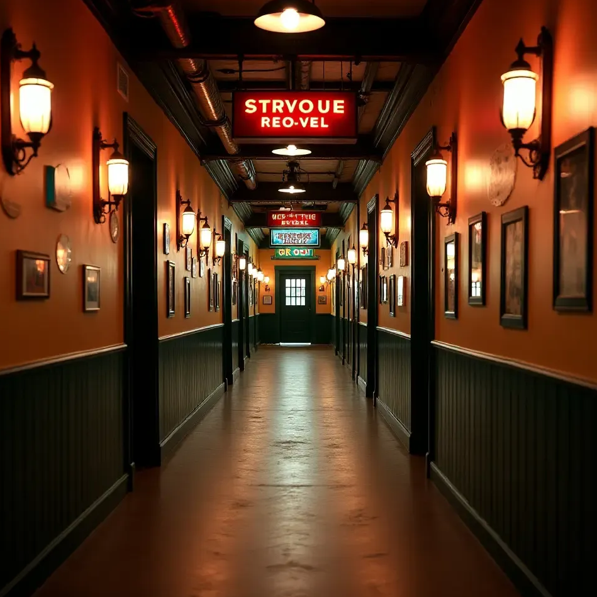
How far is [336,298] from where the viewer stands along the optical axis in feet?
68.4

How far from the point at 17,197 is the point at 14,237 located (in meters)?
0.20

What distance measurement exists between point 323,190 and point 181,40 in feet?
27.7

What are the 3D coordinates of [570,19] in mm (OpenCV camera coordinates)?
(1175, -1208, 3178)

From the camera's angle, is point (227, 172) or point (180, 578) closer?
point (180, 578)

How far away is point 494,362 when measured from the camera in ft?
13.9

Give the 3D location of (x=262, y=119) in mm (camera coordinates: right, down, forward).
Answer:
(-284, -1391, 5694)

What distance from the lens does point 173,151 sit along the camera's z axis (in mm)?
7828

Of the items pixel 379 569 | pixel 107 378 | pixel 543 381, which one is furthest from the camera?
pixel 107 378

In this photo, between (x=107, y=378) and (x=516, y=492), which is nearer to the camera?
(x=516, y=492)

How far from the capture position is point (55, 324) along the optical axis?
4.10 meters

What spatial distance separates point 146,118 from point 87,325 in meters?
2.52

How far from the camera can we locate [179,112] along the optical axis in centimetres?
772

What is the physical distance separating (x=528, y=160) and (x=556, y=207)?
20.1 inches

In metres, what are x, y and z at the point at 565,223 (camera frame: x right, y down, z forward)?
(1.17, -0.33, 3.21)

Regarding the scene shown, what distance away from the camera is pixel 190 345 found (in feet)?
28.6

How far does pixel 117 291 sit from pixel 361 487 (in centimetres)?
244

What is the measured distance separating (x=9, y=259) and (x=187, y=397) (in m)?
5.18

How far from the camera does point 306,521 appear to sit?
4874 mm

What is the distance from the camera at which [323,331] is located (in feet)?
83.3

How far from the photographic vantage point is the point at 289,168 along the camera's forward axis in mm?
11861

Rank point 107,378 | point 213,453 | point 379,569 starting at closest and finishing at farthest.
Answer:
point 379,569
point 107,378
point 213,453

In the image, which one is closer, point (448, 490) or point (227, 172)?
point (448, 490)
